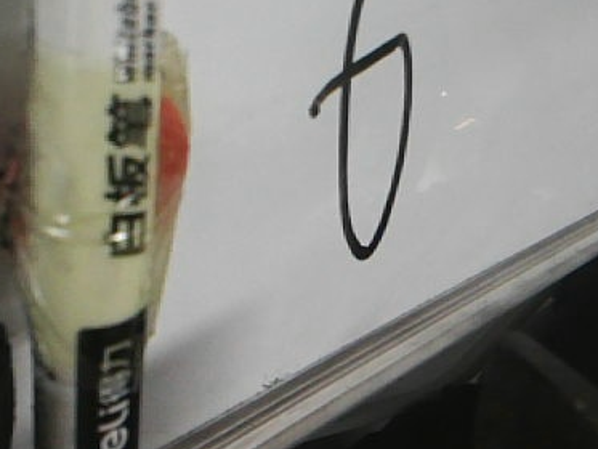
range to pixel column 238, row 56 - 14.3 centimeters
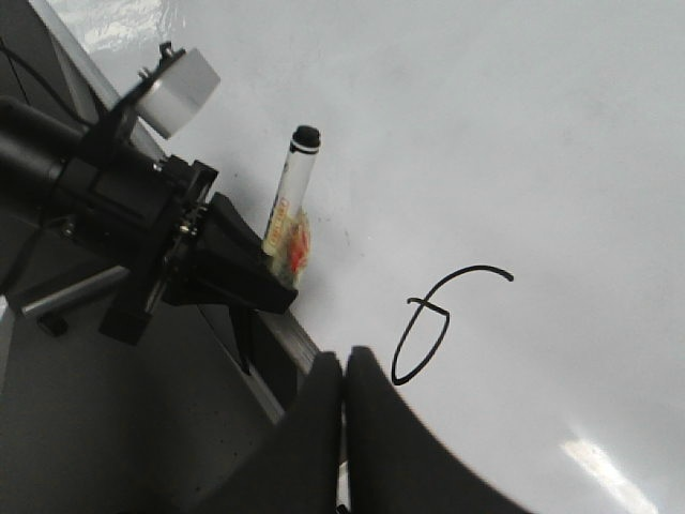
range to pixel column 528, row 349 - 30.5 centimeters
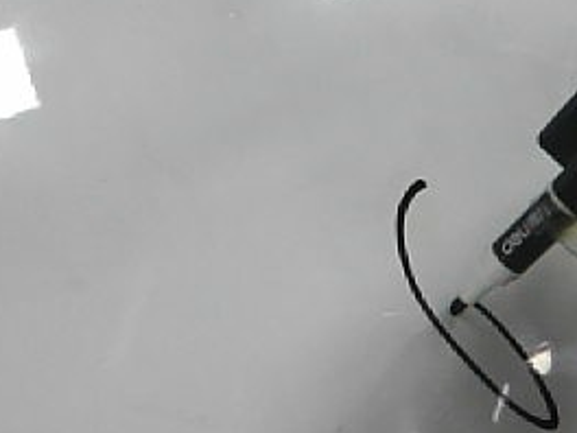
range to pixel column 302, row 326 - 32.4 centimeters
